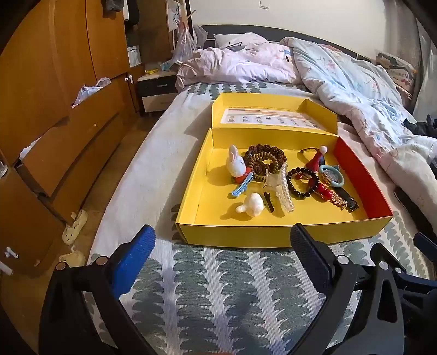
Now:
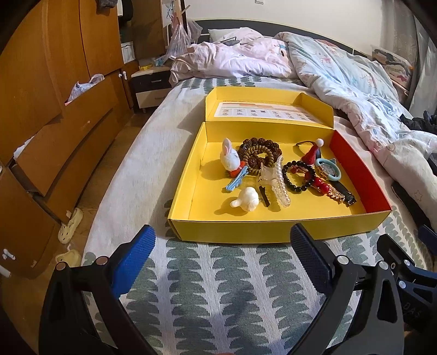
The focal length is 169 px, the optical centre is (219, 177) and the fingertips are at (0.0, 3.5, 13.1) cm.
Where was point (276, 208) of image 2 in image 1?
[280, 214]
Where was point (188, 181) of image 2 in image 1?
[195, 187]
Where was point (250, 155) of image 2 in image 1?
[255, 161]
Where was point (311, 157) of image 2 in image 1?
[315, 163]
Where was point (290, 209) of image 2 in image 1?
[294, 215]
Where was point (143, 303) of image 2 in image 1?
[149, 304]
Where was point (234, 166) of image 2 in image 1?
[239, 172]
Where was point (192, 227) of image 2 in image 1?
[198, 231]
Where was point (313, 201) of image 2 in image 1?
[316, 207]
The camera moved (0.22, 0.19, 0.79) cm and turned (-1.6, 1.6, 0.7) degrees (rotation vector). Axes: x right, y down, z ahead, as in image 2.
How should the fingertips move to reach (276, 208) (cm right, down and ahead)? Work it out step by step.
In image 1: (280, 214)
Lens distortion: small
Without the rotation = (280, 214) rotated by (1.6, -1.6, -0.7) degrees = (275, 208)
Shift in x = 275 - 276 = -1 px, too small to triangulate
Depth ~ 24.5 cm
Right of the camera ~ 8.7 cm
Down from the camera ~ 4.7 cm
From the fingertips = (right, down, depth) - fingertips = (8.7, 4.7, 24.5) - (0.0, 3.5, 13.1) = (8.7, 1.2, 11.4) cm
Would closing now pinch that exact spot? no
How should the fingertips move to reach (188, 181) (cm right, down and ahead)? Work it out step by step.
In image 1: (195, 187)
Lens distortion: small
Without the rotation = (195, 187) rotated by (1.6, -1.6, -0.7) degrees = (190, 183)
Shift in x = 190 - 188 = 2 px, too small to triangulate
Depth ~ 25.6 cm
Right of the camera = (x - centre x) * depth / focal length = (188 - 219) * 25.6 / 169 = -4.7 cm
Down from the camera = (y - centre y) * depth / focal length = (181 - 177) * 25.6 / 169 = 0.6 cm
From the fingertips = (right, down, depth) - fingertips = (-4.7, 0.6, 25.6) - (0.0, 3.5, 13.1) = (-4.7, -2.9, 12.5) cm
Would closing now pinch that exact spot? no
